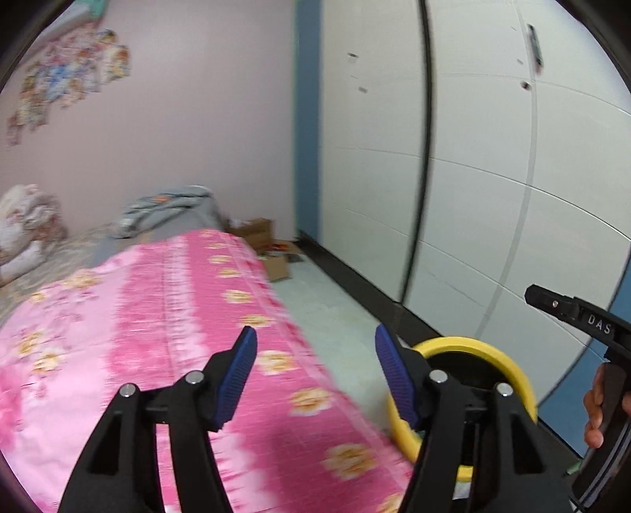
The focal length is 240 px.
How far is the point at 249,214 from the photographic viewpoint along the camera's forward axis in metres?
1.694

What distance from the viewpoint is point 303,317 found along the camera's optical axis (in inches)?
50.04

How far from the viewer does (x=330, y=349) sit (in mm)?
1072

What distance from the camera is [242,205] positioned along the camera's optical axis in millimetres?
1637

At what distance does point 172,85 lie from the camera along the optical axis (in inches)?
39.66

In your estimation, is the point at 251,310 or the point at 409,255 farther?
the point at 409,255

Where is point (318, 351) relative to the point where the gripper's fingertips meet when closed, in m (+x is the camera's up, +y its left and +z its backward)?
(-0.343, -0.015, -0.931)

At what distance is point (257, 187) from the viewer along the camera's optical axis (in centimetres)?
162.8

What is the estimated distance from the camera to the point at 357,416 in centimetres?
25.9

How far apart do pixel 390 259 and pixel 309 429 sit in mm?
914

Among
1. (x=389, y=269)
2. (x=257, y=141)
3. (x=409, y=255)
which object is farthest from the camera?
(x=257, y=141)

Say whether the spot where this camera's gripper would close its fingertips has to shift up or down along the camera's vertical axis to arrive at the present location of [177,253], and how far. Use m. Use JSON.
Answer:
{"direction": "up", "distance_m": 0.074}

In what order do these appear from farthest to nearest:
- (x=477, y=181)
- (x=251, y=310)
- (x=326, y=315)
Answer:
(x=326, y=315)
(x=477, y=181)
(x=251, y=310)

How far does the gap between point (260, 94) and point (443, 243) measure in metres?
1.482

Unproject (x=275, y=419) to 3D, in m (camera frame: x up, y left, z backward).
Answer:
(-0.171, 0.045, -0.234)

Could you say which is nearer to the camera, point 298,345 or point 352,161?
point 298,345

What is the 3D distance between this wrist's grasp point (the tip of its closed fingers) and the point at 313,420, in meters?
0.175

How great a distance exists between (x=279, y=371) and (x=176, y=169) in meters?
1.541

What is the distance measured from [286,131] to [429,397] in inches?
70.98

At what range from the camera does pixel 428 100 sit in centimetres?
62.4

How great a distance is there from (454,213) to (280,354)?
69.7 centimetres

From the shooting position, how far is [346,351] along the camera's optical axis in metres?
1.063

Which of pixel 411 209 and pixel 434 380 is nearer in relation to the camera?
pixel 434 380

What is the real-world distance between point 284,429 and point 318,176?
4.625ft

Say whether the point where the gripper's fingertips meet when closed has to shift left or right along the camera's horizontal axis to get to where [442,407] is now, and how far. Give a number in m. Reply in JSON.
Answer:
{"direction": "right", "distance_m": 0.038}

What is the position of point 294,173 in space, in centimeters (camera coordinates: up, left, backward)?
(70.7, 15.9, -171.4)

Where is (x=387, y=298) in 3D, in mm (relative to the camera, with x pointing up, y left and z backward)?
(-145, -343, -1119)
